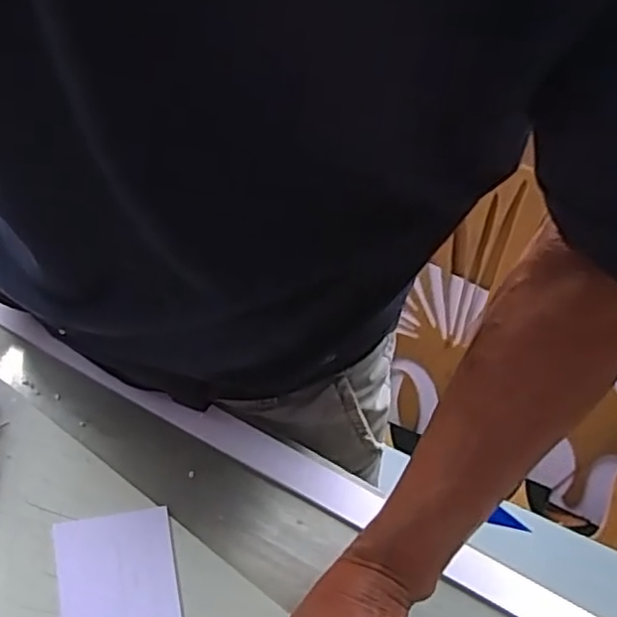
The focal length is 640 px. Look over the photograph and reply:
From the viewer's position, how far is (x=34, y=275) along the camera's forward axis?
34.4 centimetres

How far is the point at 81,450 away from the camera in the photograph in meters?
0.44

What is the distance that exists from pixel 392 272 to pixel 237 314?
0.08 metres

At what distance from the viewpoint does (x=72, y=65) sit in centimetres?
24.2

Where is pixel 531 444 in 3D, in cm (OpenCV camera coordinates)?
(11.7, 7.7, 36.8)

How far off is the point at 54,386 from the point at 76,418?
0.106 feet

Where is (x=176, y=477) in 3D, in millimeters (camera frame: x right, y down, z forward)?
(-97, 125, 453)

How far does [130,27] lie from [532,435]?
0.908ft

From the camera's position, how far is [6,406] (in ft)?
1.46

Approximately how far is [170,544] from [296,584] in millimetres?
95

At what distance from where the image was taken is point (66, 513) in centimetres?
41.1

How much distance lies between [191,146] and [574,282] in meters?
0.21

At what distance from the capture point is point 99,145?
26.0 cm

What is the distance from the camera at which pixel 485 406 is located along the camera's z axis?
1.233 ft

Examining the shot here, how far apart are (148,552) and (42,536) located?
7.7cm

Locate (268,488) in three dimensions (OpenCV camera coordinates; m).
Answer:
(-0.029, 0.133, 0.460)

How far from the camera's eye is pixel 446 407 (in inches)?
15.52

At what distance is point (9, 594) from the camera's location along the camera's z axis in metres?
0.38
